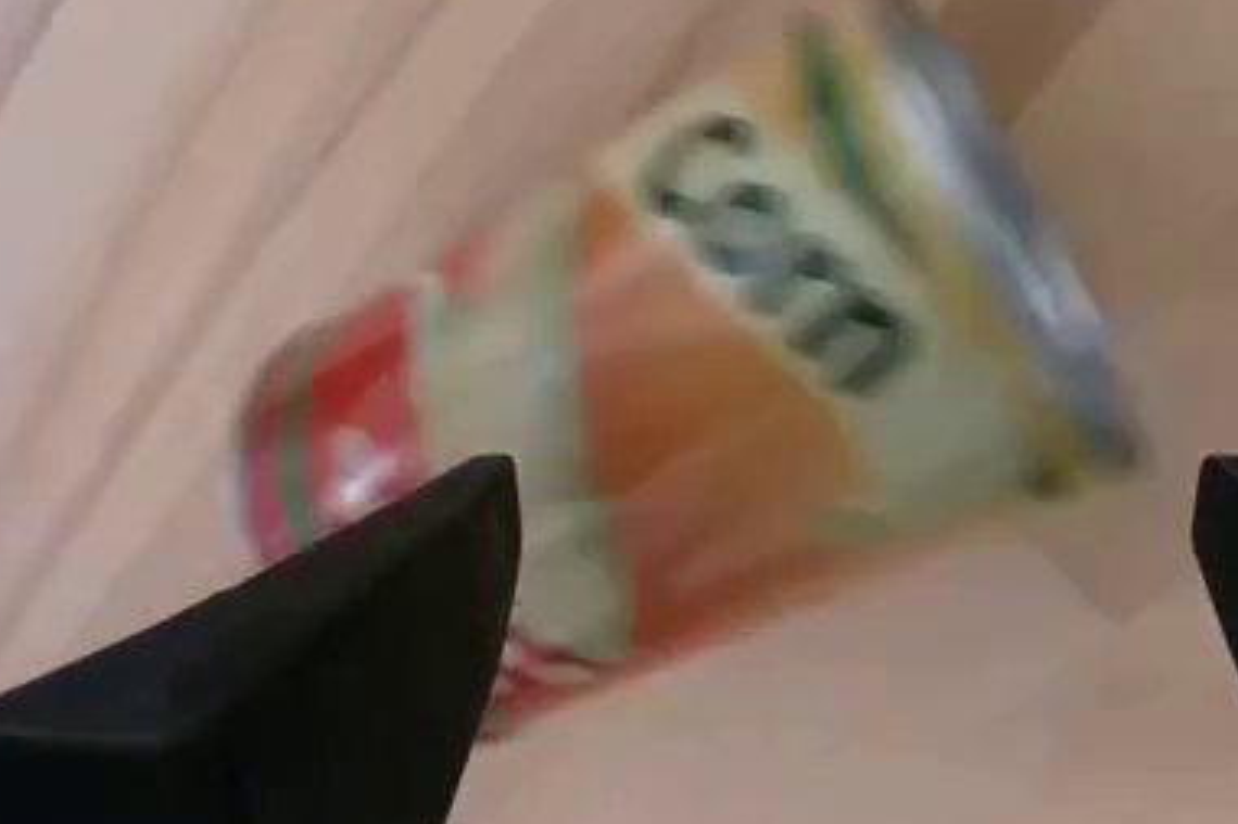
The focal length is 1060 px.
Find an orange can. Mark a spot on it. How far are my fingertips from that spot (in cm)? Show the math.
Where the fingertips would meet: at (877, 493), depth ≈ 10.9 cm
Orange can: at (763, 337), depth ≈ 11.1 cm
Forward = object depth − fingertip depth = 11.1 − 10.9 = 0.2 cm
Right of the fingertips ≈ -1.2 cm
Down from the fingertips ≈ -1.6 cm
Straight-line distance = √(forward² + right² + down²) = √(0.2² + (-1.2)² + (-1.6)²) = 2.0 cm
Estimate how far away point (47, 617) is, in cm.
24.2
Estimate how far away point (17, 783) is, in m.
0.044
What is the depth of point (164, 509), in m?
0.223
